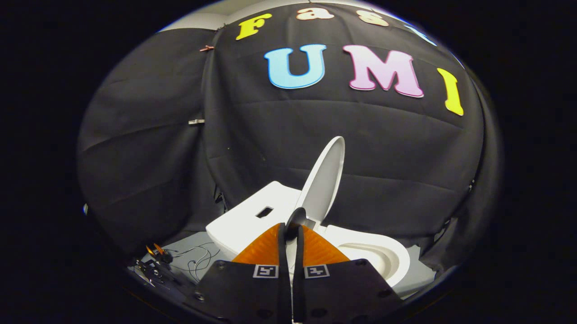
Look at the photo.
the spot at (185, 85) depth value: 61.4 cm
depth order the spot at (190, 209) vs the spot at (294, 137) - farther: the spot at (190, 209)
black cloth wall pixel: (383, 148)
